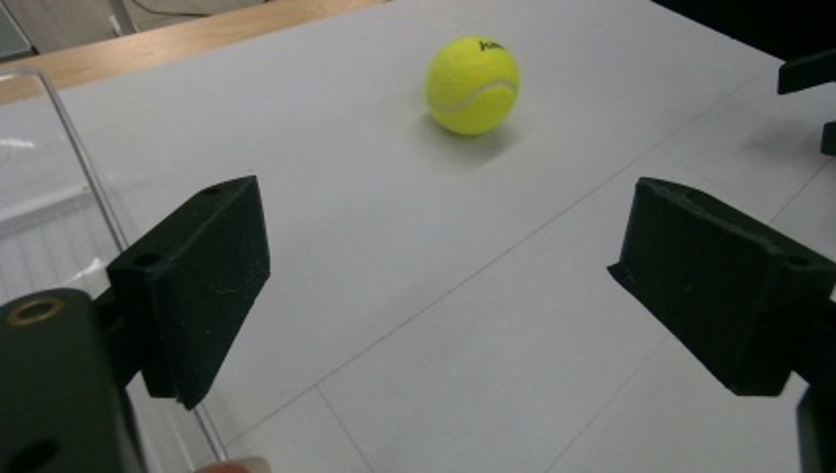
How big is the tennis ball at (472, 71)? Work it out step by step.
True size ≈ 6.3 cm
Opposite edges: (472, 36), (472, 135)
Size in pixels = 135 − 36 = 99 px
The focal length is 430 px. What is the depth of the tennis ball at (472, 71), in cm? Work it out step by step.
Depth = focal length × true size ÷ size in pixels = 430 × 6.3 ÷ 99 = 27.4 cm
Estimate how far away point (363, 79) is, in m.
0.354
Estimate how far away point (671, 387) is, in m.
0.213
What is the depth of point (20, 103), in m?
0.303
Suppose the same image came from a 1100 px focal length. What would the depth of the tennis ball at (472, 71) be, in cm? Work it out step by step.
Depth = focal length × true size ÷ size in pixels = 1100 × 6.3 ÷ 99 = 70.0 cm
